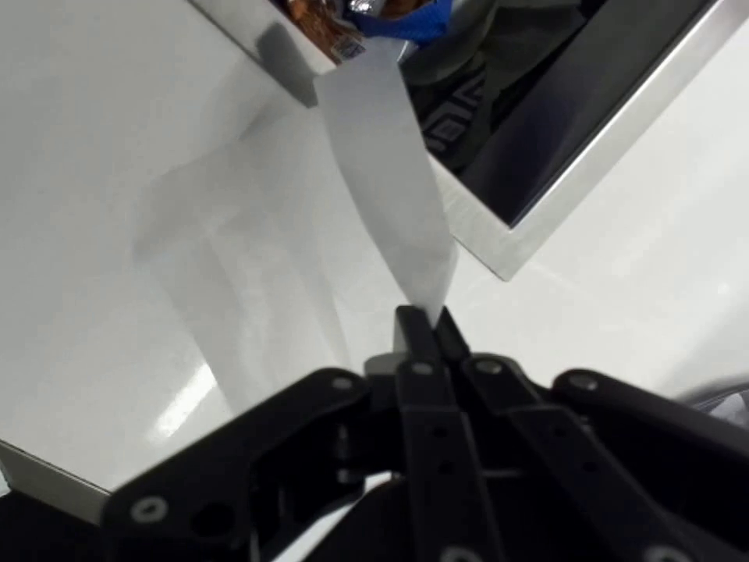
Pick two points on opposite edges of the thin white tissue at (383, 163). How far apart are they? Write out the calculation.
Actual size ≈ 8.0 cm
Edges: (356, 58), (422, 307)
Size in pixels = √((422 - 356)² + (307 - 58)²) = 258 px
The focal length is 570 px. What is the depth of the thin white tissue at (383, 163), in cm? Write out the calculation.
Depth = focal length × actual size / size in pixels = 570 × 8.0 / 258 = 17.7 cm
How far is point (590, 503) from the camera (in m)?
0.079
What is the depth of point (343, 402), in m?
0.114
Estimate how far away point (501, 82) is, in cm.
47.1
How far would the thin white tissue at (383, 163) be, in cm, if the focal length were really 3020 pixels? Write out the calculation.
Depth = focal length × actual size / size in pixels = 3020 × 8.0 / 258 = 93.6 cm
